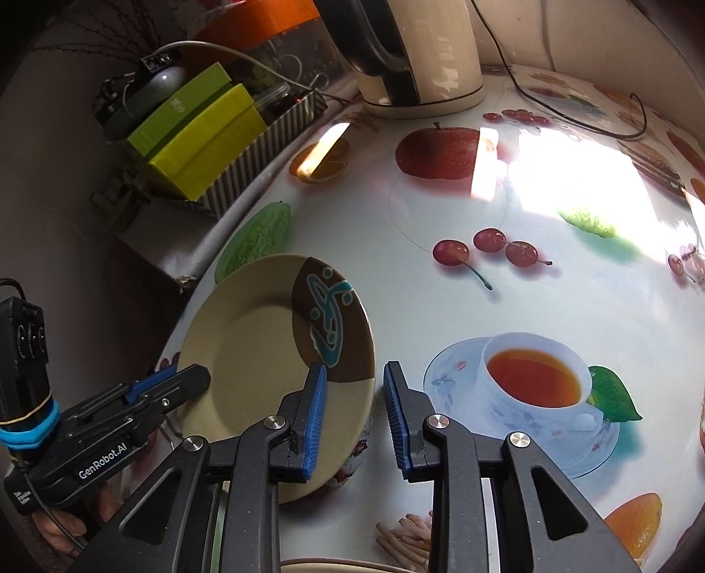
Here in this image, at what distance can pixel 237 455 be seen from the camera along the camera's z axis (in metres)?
0.061

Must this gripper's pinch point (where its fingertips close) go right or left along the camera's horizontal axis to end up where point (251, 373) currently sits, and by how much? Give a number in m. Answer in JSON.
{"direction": "left", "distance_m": 0.061}

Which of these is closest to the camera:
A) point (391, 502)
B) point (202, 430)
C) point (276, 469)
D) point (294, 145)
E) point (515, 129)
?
point (276, 469)

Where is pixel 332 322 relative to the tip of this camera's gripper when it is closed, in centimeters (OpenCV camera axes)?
(-1.1, -2.5, 0.7)

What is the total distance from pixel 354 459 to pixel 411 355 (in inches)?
2.36

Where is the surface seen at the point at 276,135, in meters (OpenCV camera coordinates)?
(-0.092, -0.198, 0.276)

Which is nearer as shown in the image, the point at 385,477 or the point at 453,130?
the point at 385,477

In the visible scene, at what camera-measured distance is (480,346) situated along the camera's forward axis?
0.391 ft

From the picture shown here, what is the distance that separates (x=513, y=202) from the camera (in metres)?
0.144

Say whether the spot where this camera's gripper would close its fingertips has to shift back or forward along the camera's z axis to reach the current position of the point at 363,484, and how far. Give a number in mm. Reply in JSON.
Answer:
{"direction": "back", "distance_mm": 20}

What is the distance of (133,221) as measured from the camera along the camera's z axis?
0.508 m

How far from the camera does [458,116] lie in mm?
205

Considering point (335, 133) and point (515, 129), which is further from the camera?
point (335, 133)

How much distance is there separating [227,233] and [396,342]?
0.230 meters

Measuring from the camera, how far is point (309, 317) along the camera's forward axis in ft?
0.484

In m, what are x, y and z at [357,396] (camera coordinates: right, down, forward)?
(0.002, 0.042, 0.113)

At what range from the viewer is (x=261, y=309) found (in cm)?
16.7

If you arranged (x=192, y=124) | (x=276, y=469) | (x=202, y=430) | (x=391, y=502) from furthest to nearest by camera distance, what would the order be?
1. (x=192, y=124)
2. (x=202, y=430)
3. (x=391, y=502)
4. (x=276, y=469)

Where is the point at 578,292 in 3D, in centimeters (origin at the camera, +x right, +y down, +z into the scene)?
(12.1, -0.4, 10.8)

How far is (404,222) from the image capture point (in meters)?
0.168

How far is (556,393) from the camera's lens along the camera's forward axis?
0.094 m

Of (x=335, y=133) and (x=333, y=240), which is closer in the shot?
(x=333, y=240)

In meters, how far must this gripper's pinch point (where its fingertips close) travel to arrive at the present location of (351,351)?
0.014

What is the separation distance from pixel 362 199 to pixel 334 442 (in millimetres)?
161

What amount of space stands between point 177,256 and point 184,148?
0.426 feet

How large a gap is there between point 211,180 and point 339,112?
18.4cm

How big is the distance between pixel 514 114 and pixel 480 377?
24.8 centimetres
